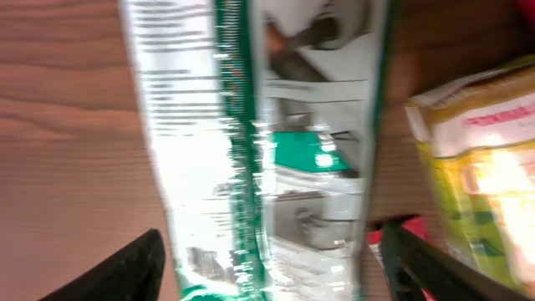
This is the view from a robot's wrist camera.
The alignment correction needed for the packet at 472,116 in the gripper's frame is 0.08 meters right and 0.04 meters up.
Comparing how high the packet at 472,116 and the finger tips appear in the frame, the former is higher.
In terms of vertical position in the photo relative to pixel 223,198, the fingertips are further down.
